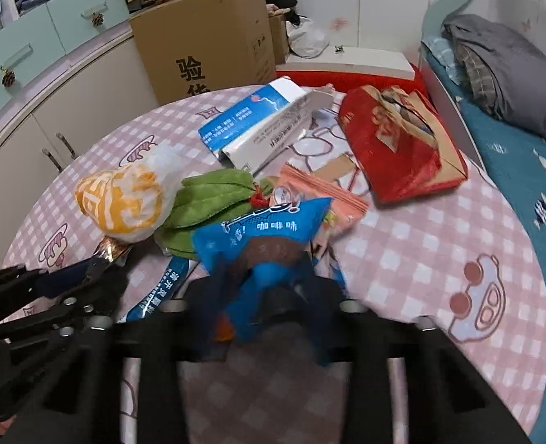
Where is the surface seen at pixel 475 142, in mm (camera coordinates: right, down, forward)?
(667, -234, 595)

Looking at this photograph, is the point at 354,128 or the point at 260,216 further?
the point at 354,128

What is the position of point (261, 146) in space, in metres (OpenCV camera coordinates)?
(-0.009, -0.059, 0.191)

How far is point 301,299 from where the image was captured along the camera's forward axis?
0.09 metres

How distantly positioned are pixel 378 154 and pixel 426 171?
4.5 cm

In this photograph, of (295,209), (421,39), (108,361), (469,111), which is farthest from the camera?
(421,39)

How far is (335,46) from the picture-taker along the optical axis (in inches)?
44.57

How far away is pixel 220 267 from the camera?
0.332ft

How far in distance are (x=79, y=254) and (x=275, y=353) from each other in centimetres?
18.8

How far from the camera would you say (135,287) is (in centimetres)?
15.8

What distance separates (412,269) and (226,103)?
26.3 centimetres

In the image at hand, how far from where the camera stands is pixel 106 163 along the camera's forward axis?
0.25 meters

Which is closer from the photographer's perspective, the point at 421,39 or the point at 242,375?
the point at 242,375

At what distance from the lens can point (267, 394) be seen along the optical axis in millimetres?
114

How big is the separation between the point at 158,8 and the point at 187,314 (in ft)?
3.10

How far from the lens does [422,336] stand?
0.205ft

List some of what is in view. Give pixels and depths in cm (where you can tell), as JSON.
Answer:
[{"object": "pink packet", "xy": [324, 193]}, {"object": "red bag", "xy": [397, 144], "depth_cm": 15.9}, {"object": "bed", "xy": [524, 147]}, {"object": "green cloth", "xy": [209, 201], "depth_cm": 15.4}, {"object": "blue snack bag", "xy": [258, 230], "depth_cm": 11.4}]

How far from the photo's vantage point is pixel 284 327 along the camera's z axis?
5.33 inches
